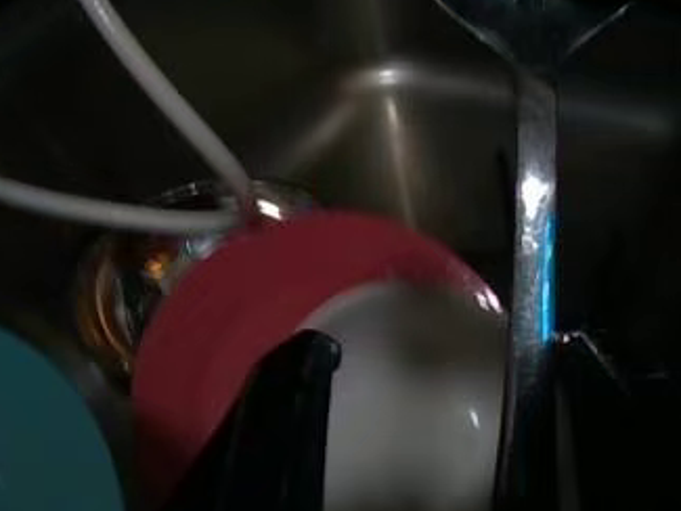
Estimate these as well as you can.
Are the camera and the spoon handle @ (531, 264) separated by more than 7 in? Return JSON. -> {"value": false}
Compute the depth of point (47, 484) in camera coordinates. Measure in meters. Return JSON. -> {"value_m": 0.214}
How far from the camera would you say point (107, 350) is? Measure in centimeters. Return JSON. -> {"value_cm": 48.6}
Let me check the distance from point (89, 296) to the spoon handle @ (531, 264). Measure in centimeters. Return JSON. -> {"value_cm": 43.0}
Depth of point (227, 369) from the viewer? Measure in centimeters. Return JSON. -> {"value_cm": 42.5}
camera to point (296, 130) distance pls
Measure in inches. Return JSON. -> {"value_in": 25.1}
